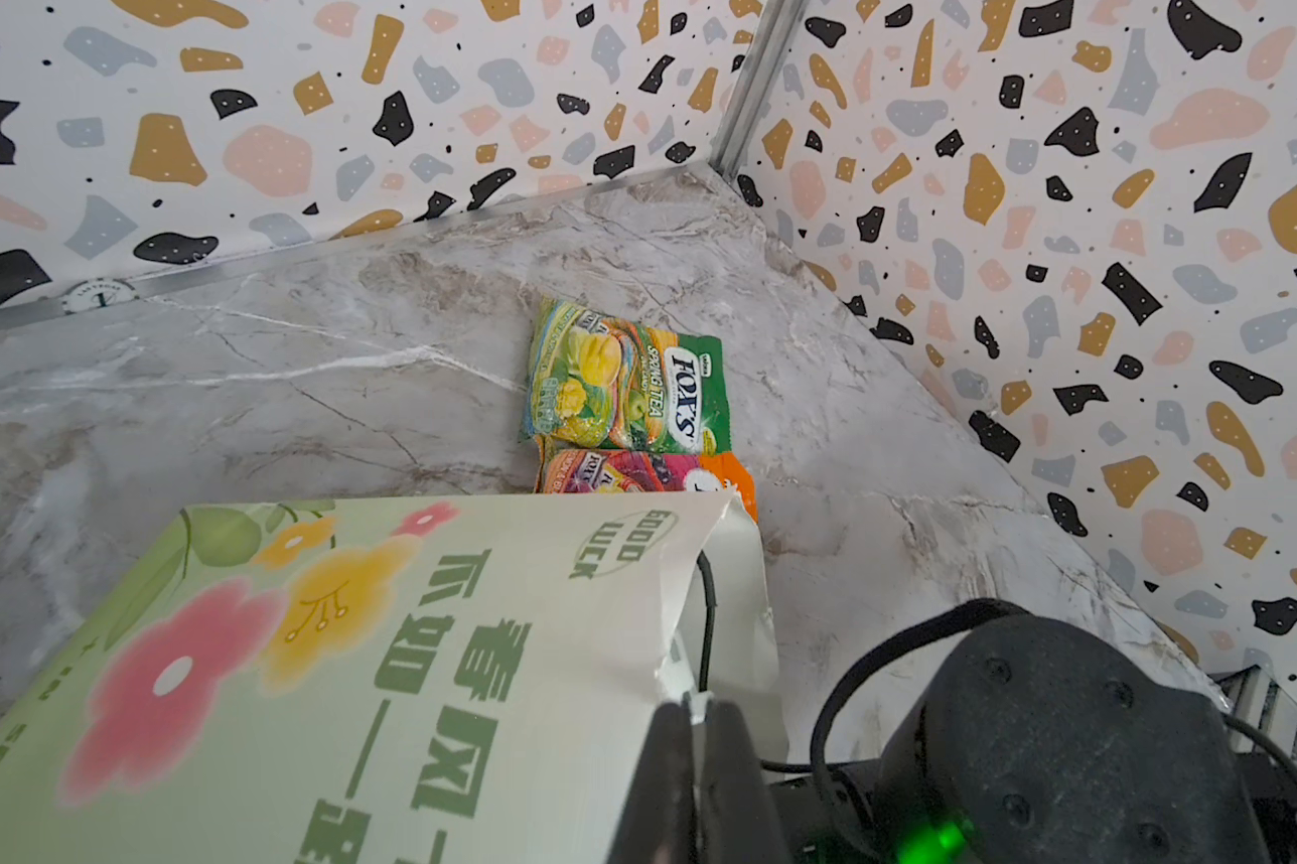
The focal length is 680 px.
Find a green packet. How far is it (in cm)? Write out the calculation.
Position in the image: (629, 387)
Opposite edges: (528, 365), (726, 402)
Apparent size = √((726 - 528)² + (402 - 365)²) = 201 px
True size ≈ 16.1 cm
Distance from the camera = focal length · true size / apparent size = 680 · 16.1 / 201 = 54.5 cm
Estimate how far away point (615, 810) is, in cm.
12.4
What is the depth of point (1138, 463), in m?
0.635
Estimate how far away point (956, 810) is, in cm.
13.6
